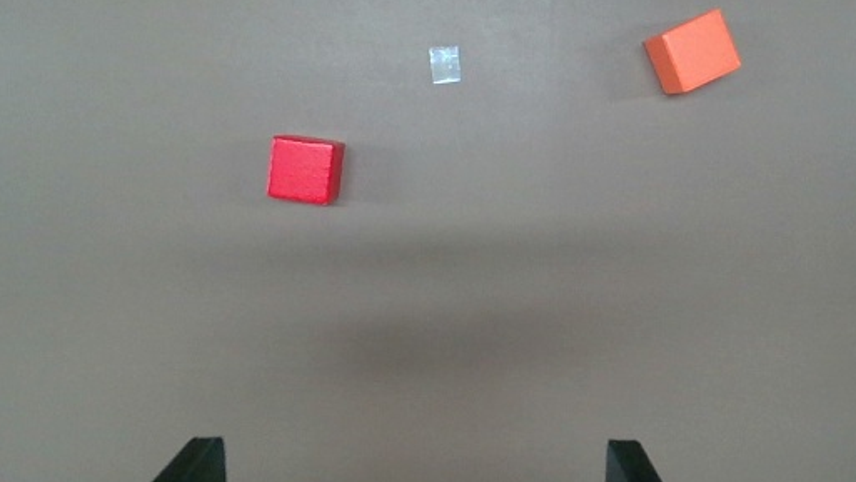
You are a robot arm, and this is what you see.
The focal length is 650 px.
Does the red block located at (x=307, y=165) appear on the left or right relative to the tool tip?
Left
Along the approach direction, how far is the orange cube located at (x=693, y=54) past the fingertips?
13.8 in
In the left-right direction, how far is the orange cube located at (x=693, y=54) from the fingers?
Right 7.5 in
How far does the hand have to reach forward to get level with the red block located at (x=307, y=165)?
14.0 in
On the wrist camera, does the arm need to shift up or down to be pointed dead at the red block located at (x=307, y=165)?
Up
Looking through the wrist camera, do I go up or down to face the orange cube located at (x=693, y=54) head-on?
Up
